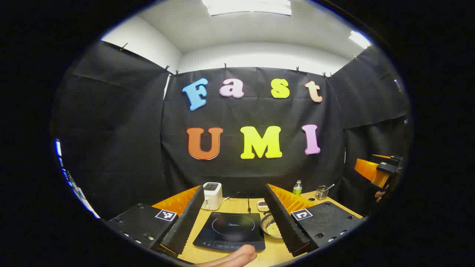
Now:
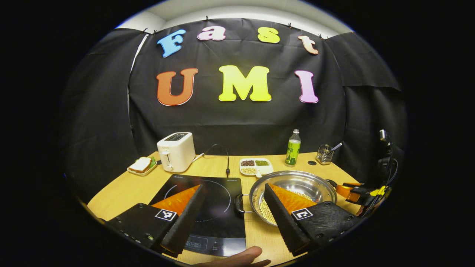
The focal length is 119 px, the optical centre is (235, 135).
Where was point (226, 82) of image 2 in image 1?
[247, 143]
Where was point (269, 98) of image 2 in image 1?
[280, 155]
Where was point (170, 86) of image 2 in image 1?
[199, 142]
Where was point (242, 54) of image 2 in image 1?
[258, 114]
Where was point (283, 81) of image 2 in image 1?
[292, 138]
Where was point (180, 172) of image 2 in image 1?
[215, 210]
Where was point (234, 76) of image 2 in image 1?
[253, 137]
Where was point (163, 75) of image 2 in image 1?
[192, 131]
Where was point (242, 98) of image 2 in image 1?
[259, 156]
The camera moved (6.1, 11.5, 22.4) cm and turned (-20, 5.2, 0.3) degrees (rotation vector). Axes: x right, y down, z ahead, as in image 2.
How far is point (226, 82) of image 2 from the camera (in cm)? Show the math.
Same point in image 1: (247, 143)
Lens distortion: too large to triangulate
Depth by eye ≈ 67.5 cm
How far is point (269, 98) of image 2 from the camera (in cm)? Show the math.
Same point in image 1: (280, 155)
Lens distortion: too large to triangulate
Depth by eye ≈ 72.5 cm
